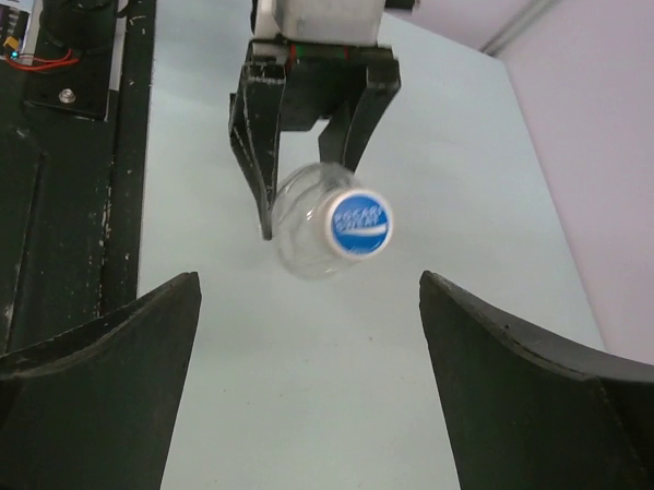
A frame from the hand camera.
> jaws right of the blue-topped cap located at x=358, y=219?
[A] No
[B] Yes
[A]
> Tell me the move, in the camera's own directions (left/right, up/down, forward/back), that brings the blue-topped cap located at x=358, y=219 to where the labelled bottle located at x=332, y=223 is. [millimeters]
Left by 11 mm / down by 1 mm / back by 3 mm
